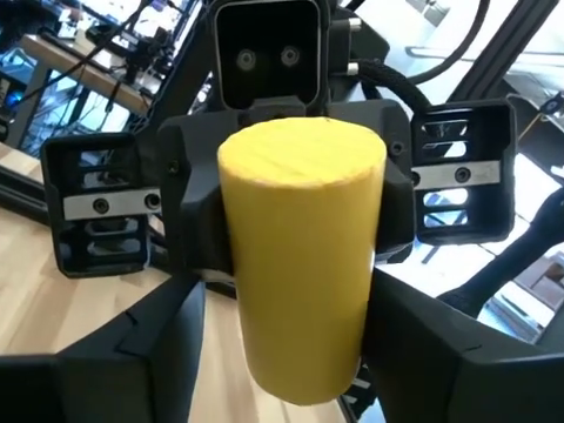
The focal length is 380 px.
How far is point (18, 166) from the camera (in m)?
0.596
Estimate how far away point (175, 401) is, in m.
0.075
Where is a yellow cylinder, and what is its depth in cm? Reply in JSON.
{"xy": [300, 163], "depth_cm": 6.4}
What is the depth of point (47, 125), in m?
2.253
